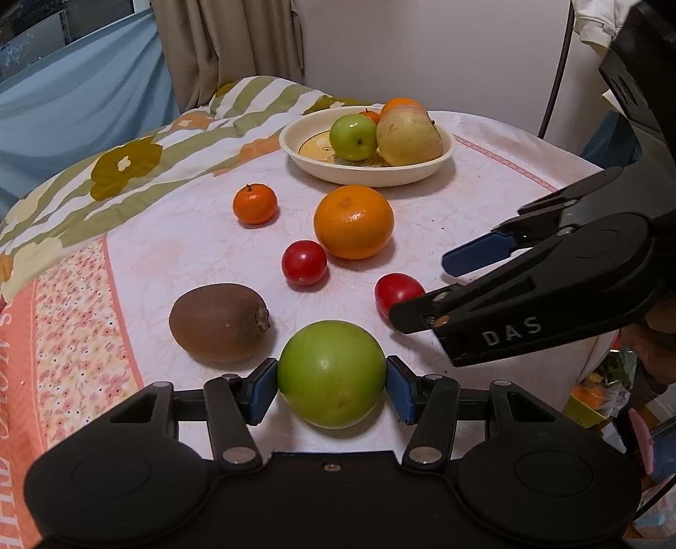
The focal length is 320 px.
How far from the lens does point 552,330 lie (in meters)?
0.077

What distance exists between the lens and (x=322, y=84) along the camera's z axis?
1.242 m

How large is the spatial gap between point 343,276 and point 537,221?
5.37 inches

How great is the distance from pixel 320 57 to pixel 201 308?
144.0cm

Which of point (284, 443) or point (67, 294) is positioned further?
point (67, 294)

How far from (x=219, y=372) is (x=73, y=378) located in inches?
5.13

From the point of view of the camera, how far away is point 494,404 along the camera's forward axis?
3.21 inches

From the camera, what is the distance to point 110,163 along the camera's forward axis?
722mm

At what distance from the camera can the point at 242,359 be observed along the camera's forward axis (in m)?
0.174

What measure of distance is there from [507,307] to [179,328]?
6.51 inches

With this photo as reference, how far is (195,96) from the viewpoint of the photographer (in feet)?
3.385

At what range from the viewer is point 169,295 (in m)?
0.222

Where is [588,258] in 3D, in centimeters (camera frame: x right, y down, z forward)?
(7.7, -1.1, 7.0)

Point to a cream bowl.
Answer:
[295,148]

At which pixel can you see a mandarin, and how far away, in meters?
(256, 204), 0.253 meters

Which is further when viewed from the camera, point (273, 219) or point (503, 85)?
point (503, 85)

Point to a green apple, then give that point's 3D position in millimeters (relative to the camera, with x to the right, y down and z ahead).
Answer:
(352, 137), at (22, -160, 295)

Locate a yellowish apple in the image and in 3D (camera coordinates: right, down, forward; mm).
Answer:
[408, 135], at (71, -146, 258)

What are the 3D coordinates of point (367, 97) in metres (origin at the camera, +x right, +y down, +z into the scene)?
(0.149, -0.813, 1.117)

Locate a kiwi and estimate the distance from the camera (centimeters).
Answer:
(219, 322), 16.4 centimeters

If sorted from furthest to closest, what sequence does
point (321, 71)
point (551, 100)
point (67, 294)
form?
point (321, 71), point (551, 100), point (67, 294)

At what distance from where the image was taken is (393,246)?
24.4 cm
